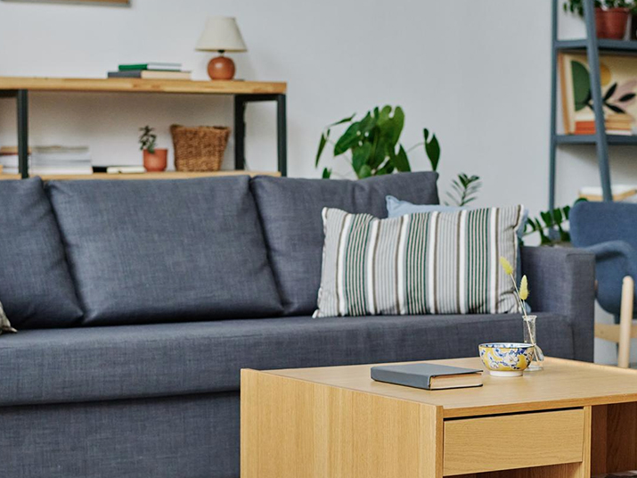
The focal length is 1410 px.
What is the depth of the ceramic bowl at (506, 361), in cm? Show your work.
Edges: (480, 358), (533, 358)
True size ≈ 12.2 cm
Apparent size = 533 - 480 = 53 px
Depth = focal length * true size / apparent size = 1410 * 12.2 / 53 = 324.6 cm
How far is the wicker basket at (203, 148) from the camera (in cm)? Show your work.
Edges: (170, 133), (230, 133)
True size ≈ 22.4 cm
Apparent size = 230 - 170 = 60 px
Depth = focal length * true size / apparent size = 1410 * 22.4 / 60 = 526.4 cm
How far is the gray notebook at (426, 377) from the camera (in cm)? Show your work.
Edges: (370, 376), (481, 376)
True size ≈ 23.6 cm
Apparent size = 481 - 370 = 111 px
Depth = focal length * true size / apparent size = 1410 * 23.6 / 111 = 299.8 cm
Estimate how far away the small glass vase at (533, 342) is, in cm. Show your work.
Edges: (529, 313), (536, 370)
True size ≈ 13.5 cm
Apparent size = sqrt((536 - 529)^2 + (370 - 313)^2) = 57 px
Depth = focal length * true size / apparent size = 1410 * 13.5 / 57 = 333.9 cm
